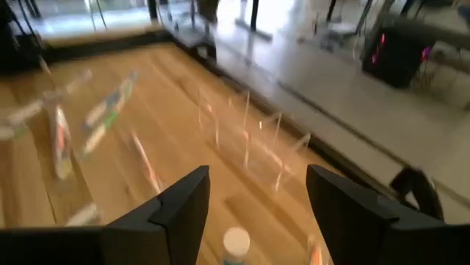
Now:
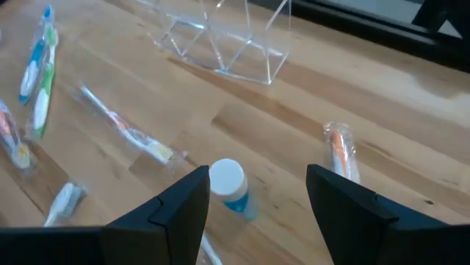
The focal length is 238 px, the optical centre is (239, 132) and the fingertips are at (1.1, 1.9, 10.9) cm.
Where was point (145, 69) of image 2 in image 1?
[186, 142]
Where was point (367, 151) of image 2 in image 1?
out of view
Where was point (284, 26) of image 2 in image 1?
[301, 154]
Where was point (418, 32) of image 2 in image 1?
[390, 192]
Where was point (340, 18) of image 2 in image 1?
[341, 163]
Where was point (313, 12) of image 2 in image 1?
[324, 152]
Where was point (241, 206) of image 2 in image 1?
out of view
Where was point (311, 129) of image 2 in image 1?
[298, 235]
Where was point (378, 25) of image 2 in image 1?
[365, 177]
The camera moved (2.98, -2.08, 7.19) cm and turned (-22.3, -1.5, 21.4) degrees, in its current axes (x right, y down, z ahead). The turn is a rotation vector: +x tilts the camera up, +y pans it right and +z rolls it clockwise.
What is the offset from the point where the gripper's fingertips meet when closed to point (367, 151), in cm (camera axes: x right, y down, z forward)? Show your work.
In image 1: out of view, so can't triangulate
Depth ≈ 21.7 cm
Right of the camera = (x − centre x) × depth ÷ focal length = (367 − 239) × 21.7 ÷ 238 = 11.7 cm
Down from the camera = (y − centre y) × depth ÷ focal length = (151 − 132) × 21.7 ÷ 238 = 1.7 cm
From the fingertips = (right, down, depth) − fingertips = (11.7, 1.7, 21.7) − (1.1, 1.9, 10.9) = (10.6, -0.2, 10.8) cm
Is that point where the fingertips would close? no
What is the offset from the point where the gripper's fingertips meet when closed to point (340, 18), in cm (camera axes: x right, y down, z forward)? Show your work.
In image 1: (341, 163)
Lens distortion: small
Without the rotation = (341, 163) rotated by (22.3, 1.5, -21.4) degrees = (341, 26)
Parallax in y = 26 − 18 = 8 px, too small to triangulate
Depth ≈ 27.5 cm
Right of the camera ≈ 11.8 cm
Down from the camera ≈ -13.3 cm
From the fingertips = (right, down, depth) − fingertips = (11.8, -13.3, 27.5) − (1.1, 1.9, 10.9) = (10.7, -15.2, 16.6) cm
Is that point where the fingertips would close? no
